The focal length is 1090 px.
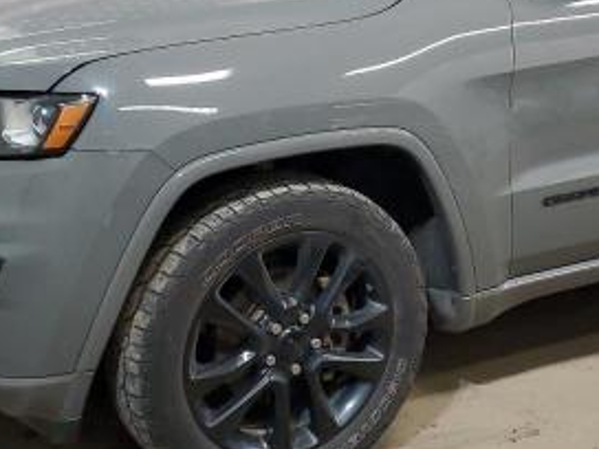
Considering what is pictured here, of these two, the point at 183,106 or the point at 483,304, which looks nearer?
the point at 183,106

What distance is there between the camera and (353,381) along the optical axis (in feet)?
8.72

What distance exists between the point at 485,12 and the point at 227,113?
0.72m

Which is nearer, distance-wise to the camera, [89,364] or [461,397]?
[89,364]

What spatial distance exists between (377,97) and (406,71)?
0.33 feet

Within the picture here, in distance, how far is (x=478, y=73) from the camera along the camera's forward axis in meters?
2.54

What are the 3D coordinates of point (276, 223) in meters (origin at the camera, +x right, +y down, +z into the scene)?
(-0.05, 0.00, 2.38)

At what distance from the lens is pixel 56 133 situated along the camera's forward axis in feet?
7.14

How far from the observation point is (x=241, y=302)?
8.11ft

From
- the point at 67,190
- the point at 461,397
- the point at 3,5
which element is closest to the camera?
the point at 67,190

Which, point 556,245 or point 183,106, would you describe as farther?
point 556,245

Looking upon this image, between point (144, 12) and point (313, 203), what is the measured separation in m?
0.56

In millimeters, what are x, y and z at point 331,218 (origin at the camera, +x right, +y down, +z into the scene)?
(73, -13, 2446)

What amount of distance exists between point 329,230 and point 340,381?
1.41ft

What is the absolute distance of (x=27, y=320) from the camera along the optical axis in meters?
2.25

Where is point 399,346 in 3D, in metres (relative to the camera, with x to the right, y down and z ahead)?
(0.24, 0.29, 2.63)

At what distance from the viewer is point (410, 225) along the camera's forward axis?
2.78m

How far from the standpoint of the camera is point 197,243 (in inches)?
91.3

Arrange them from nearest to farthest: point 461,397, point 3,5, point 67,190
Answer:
point 67,190, point 3,5, point 461,397

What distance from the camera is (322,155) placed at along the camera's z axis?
2.59m

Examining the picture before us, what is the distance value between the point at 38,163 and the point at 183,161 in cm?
28

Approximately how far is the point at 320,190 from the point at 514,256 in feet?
1.98

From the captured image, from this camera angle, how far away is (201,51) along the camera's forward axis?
7.51ft
